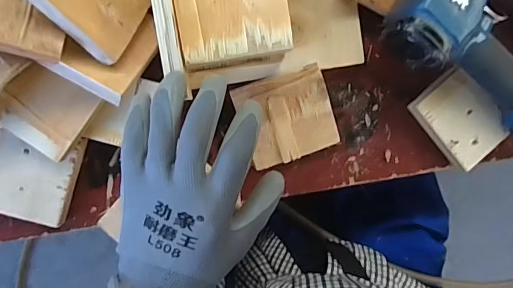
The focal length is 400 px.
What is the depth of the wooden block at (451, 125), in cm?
42.3
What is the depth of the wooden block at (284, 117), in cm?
40.4
